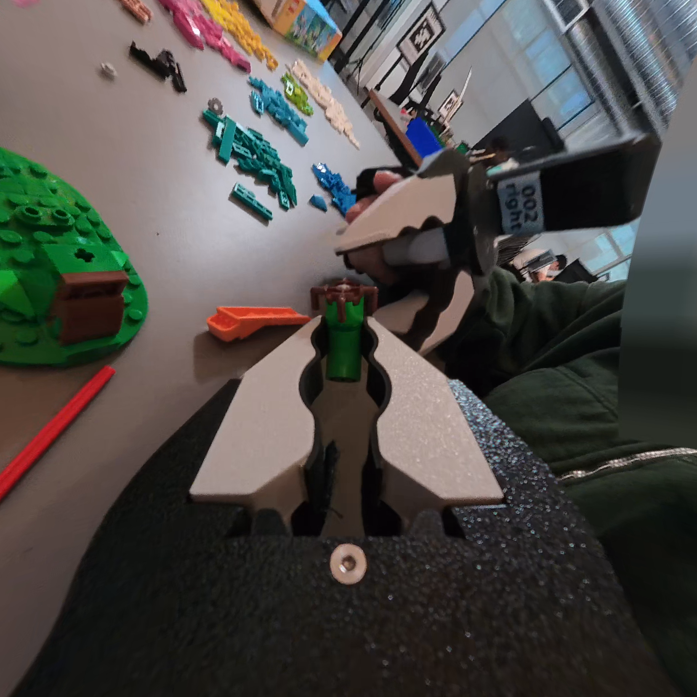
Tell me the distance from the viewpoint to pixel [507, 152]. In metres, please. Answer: About 3.806 metres.
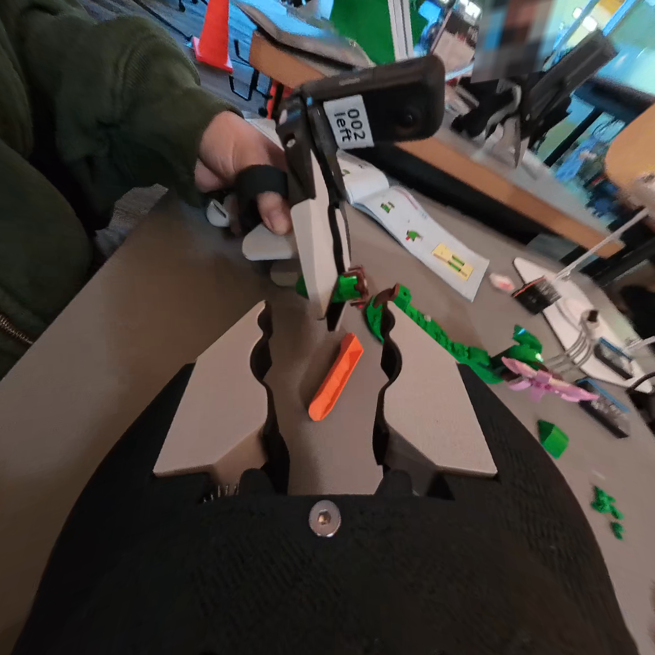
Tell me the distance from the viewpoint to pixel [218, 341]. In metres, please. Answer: About 0.103 metres.
